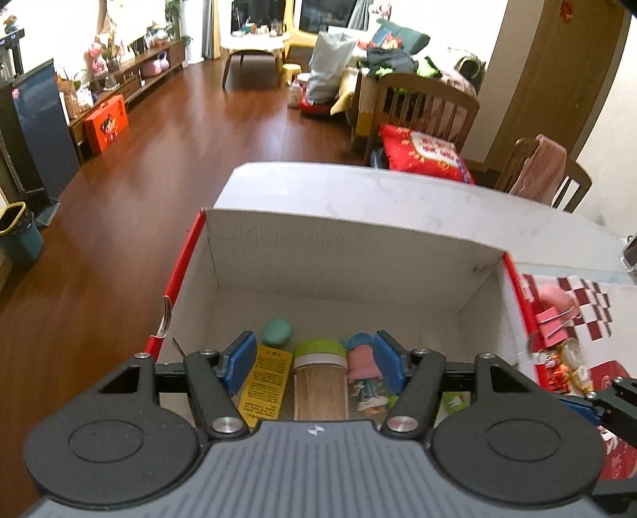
Estimate the camera's range to the spot at column 389, row 29.

8.6 feet from the camera.

Estimate the camera's range to the spot at column 215, row 94.

8.3 feet from the camera.

Estimate the camera's range to the spot at column 559, row 171.

2.6 feet from the camera.

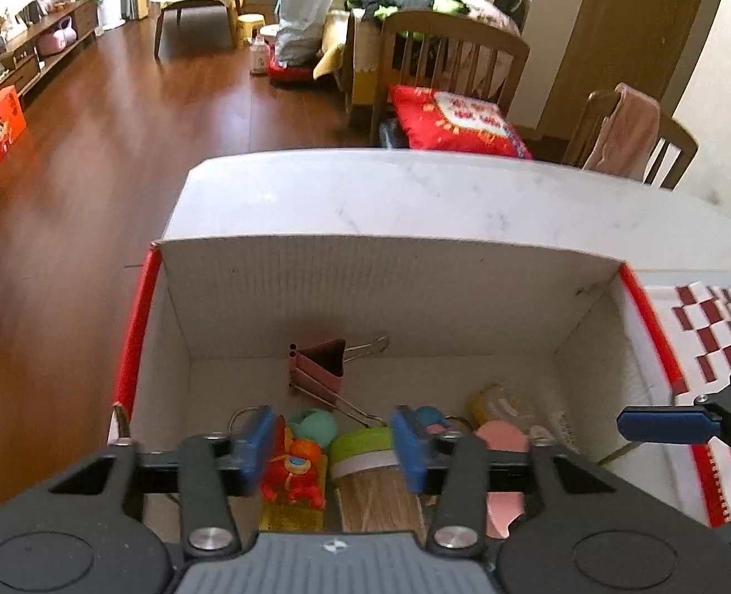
Estimate the camera's range to the spot at column 23, row 193.

4.6 feet from the camera.

Estimate the camera's range to the spot at column 27, row 169.

4.9 feet from the camera.

Estimate the camera's range to the spot at column 260, row 76.

7.4 feet from the camera.

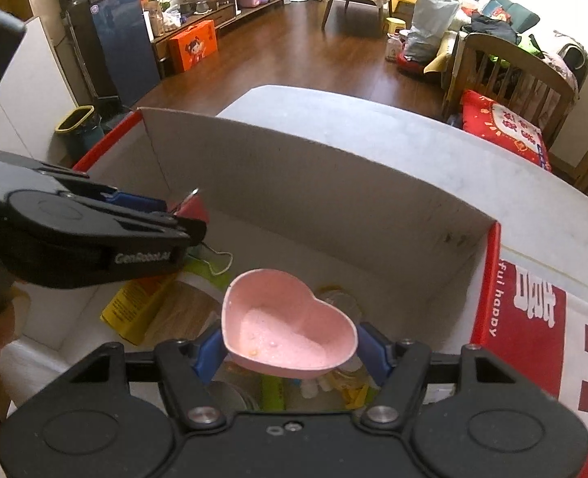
Estimate the camera's range to the spot at column 418, row 353.

0.3 feet from the camera.

Estimate the camera's range to the spot at column 444, row 64.

4.8 feet from the camera.

Estimate the camera's range to the spot at column 338, row 232.

0.8 feet from the camera.

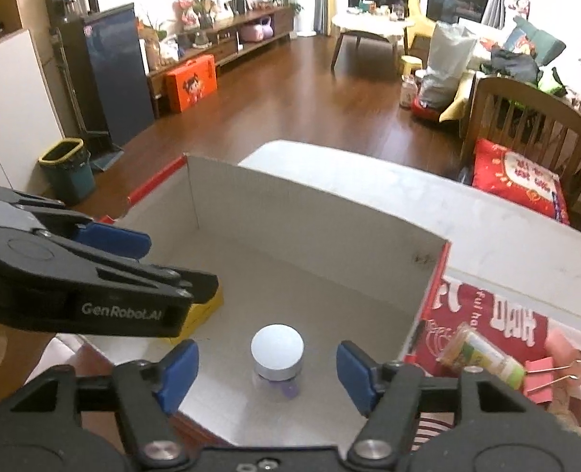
Estimate the camera's range to the spot at column 379, row 307.

1.2 feet from the camera.

Estimate the camera's range to the spot at column 252, row 196.

1.2 feet from the camera.

Estimate the camera's range to the spot at column 368, row 75.

10.0 feet from the camera.

